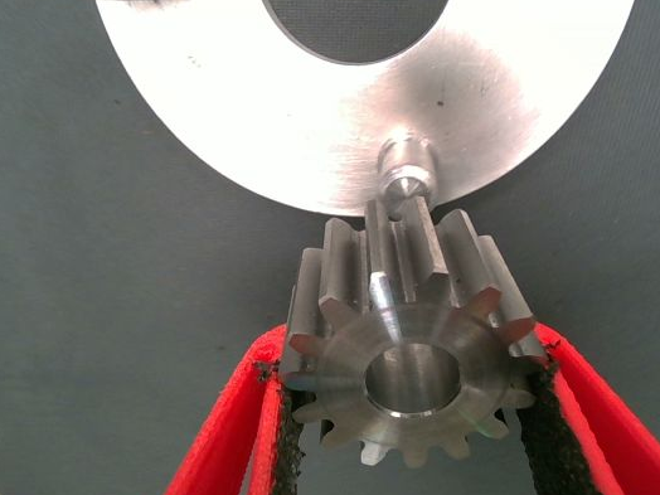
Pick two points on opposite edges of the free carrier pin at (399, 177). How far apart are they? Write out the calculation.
Actual size ~ 1.5 cm
Opposite edges: (377, 180), (434, 174)
Size in pixels = sqrt((434 - 377)**2 + (180 - 174)**2) = 57 px
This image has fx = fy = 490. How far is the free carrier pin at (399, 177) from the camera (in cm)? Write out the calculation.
Distance from the camera = focal length * actual size / size in pixels = 490 * 1.5 / 57 = 12.9 cm
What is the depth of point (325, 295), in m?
0.072
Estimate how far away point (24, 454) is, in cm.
21.4
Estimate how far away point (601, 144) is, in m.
0.143
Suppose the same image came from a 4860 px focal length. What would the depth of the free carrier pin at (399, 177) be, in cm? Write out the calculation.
Distance from the camera = focal length * actual size / size in pixels = 4860 * 1.5 / 57 = 127.9 cm
